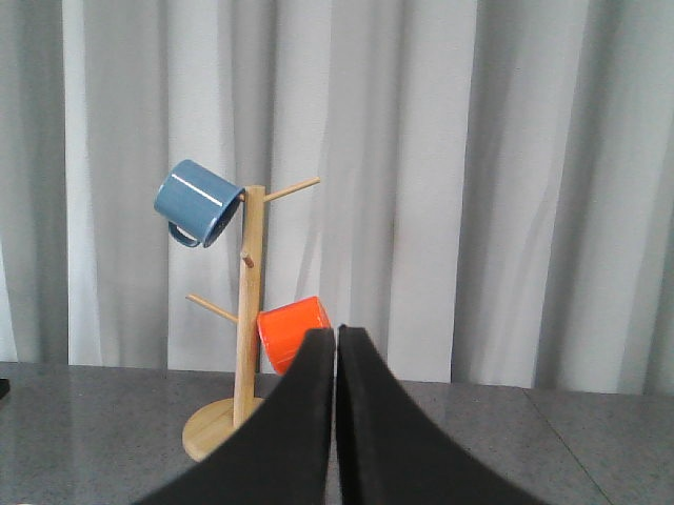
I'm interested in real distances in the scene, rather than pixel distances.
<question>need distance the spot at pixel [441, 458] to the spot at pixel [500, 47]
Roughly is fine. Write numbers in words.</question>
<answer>Six hundred eighty-eight millimetres.</answer>
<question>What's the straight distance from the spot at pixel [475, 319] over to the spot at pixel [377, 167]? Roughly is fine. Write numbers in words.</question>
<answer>Two hundred sixty-two millimetres.</answer>
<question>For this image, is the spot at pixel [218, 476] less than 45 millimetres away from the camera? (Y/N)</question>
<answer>N.</answer>
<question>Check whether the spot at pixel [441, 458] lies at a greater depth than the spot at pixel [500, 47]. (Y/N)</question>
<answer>N.</answer>
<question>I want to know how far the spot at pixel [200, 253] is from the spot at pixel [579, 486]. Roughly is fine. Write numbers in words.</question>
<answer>Five hundred twenty-nine millimetres.</answer>
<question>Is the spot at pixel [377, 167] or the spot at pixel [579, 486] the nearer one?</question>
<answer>The spot at pixel [579, 486].</answer>
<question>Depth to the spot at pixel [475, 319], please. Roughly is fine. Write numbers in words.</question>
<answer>Seven hundred forty-seven millimetres.</answer>
